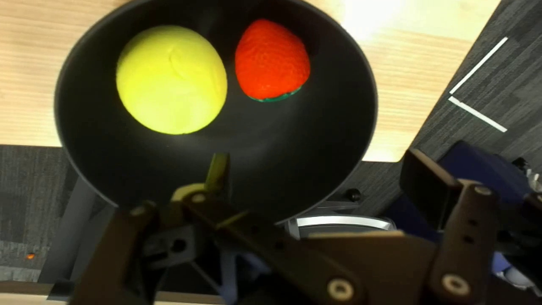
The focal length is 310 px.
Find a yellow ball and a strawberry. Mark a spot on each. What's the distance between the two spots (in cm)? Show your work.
Yellow ball: pixel (172, 80), depth ≈ 14.5 cm
Strawberry: pixel (271, 61), depth ≈ 16.9 cm
Gap in the image plane ≈ 4.9 cm
Depth gap = 16.9 - 14.5 = 2.4 cm
Total distance = √(gap in the image plane² + depth gap²) = √(4.9² + 2.4²) = 5.5 cm
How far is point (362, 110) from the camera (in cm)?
18.2
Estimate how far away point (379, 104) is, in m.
0.254
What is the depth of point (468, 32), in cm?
22.2
